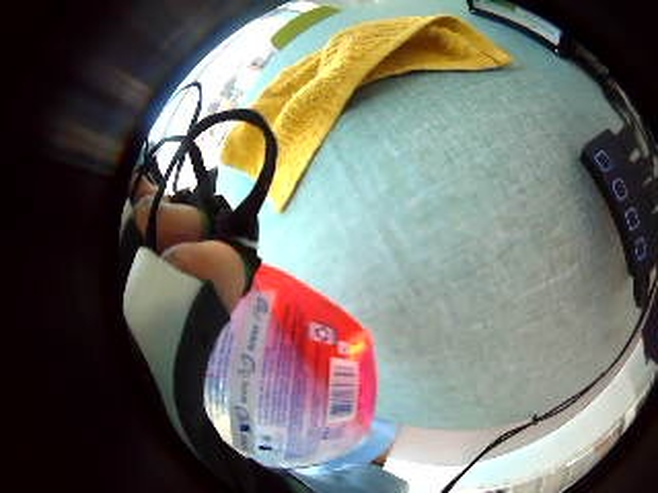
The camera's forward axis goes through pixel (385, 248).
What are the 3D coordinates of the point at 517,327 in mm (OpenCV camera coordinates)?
(90, 54, 84)

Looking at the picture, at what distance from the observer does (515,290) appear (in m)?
0.083

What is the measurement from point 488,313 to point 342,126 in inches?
6.99

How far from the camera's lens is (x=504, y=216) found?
80mm

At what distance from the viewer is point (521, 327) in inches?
3.24

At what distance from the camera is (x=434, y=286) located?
10.4 cm

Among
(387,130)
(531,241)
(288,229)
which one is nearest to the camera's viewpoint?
(531,241)

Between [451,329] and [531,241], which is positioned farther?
[451,329]

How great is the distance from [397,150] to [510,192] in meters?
0.076

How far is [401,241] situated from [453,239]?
1.28 inches

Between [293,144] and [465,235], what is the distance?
169mm

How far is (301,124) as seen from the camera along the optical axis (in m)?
0.110

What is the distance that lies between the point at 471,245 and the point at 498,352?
3.37 inches

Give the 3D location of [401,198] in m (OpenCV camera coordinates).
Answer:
(0.010, -0.032, 0.104)

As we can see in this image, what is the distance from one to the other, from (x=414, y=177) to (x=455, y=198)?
28 mm

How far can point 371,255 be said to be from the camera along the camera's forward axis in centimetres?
11.9

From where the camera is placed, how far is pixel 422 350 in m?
0.115

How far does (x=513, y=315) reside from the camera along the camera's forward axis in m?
0.084

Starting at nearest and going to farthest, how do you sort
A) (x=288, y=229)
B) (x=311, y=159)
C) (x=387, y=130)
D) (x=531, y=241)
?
(x=531, y=241)
(x=387, y=130)
(x=311, y=159)
(x=288, y=229)

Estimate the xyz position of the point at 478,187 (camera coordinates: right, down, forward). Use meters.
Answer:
(0.053, -0.035, 0.084)

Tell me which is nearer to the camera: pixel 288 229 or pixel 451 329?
pixel 451 329

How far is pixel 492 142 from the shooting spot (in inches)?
2.94

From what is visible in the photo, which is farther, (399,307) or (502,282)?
(399,307)
